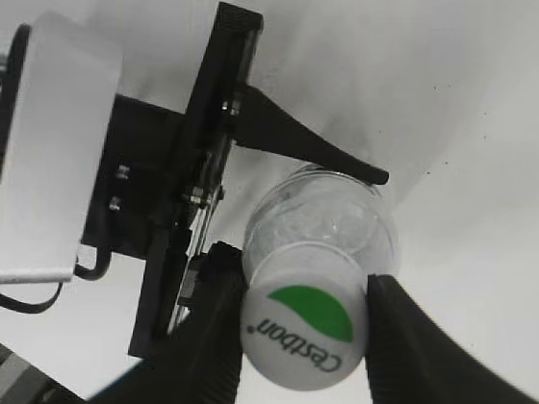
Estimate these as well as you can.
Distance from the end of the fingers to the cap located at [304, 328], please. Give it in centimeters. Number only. 1.2
